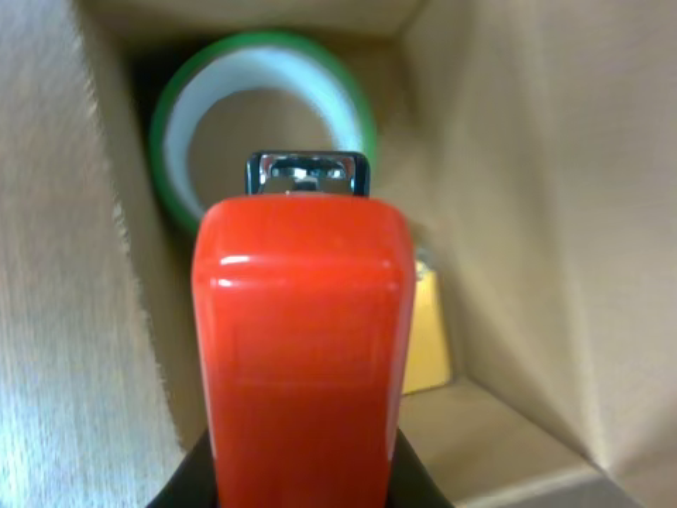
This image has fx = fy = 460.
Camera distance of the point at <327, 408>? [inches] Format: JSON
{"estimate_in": 2.2}

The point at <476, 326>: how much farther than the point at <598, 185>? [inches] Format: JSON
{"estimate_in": 2.7}

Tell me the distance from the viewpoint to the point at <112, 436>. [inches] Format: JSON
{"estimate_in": 9.0}

